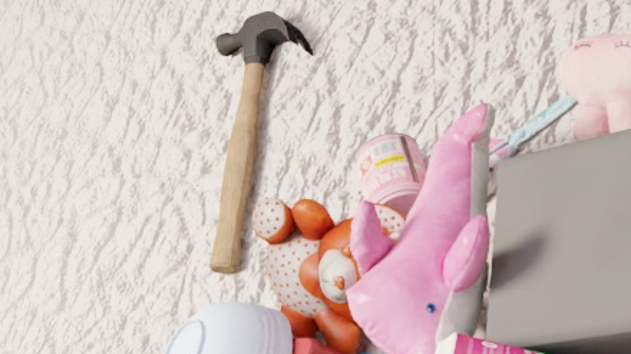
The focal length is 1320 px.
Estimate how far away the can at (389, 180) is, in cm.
129.0
